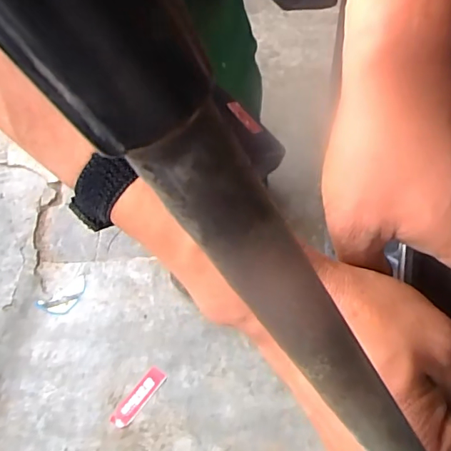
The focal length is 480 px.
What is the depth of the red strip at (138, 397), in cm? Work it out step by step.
Opposite edges: (160, 370), (115, 425)
True span ≈ 10.5 cm
Apparent span = √((160 − 115)² + (425 − 370)²) = 71 px
Distance from the camera = focal length × true span ÷ apparent span = 480 × 10.5 ÷ 71 = 71.0 cm
